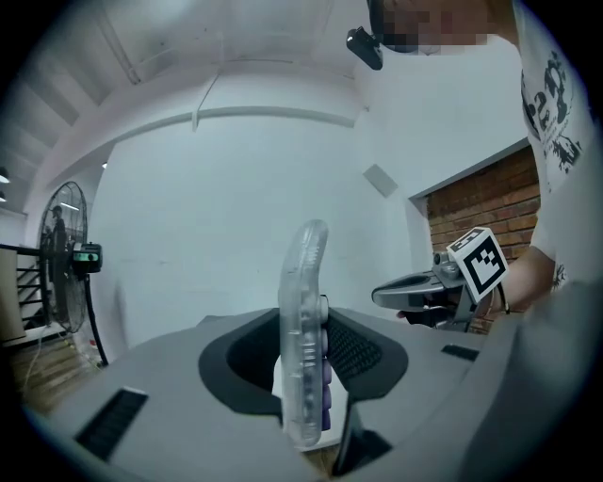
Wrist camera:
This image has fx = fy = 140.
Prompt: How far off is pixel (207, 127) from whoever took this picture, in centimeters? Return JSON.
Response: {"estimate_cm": 78.7}

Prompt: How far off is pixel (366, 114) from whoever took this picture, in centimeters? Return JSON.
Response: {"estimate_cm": 90.8}

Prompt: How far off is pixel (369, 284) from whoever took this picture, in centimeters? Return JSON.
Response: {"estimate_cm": 83.3}

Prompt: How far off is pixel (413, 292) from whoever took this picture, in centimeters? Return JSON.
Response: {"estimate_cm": 15.8}

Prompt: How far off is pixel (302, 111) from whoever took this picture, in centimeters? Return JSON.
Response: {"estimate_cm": 89.2}

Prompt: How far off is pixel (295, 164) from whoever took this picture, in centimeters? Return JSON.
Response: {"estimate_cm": 85.7}

